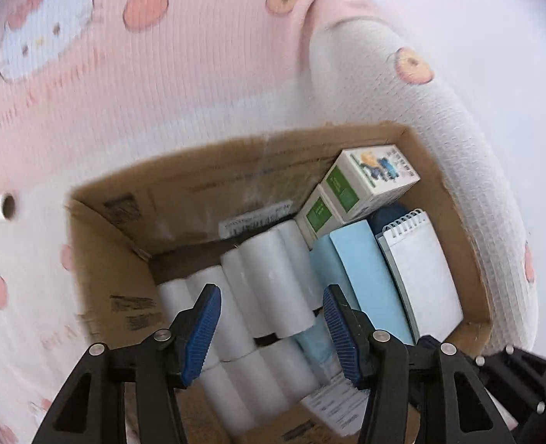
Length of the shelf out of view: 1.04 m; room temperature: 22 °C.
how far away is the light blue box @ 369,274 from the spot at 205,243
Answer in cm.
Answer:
about 20.1 centimetres
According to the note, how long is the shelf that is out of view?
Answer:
1.04 m
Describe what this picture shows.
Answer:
A black gripper reaches over an open cardboard box holding white cylindrical items, light blue items, small white-and-green boxes and a spiral-bound pad, with pink and white patterned fabric around it.
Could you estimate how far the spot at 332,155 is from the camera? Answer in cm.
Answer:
about 22.7 centimetres
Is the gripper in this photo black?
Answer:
Yes, the gripper is black.
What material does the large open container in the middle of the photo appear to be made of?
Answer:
It appears to be made of brown cardboard.
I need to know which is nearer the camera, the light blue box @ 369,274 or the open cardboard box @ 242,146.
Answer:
the open cardboard box
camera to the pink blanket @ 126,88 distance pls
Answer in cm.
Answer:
about 28.5 centimetres
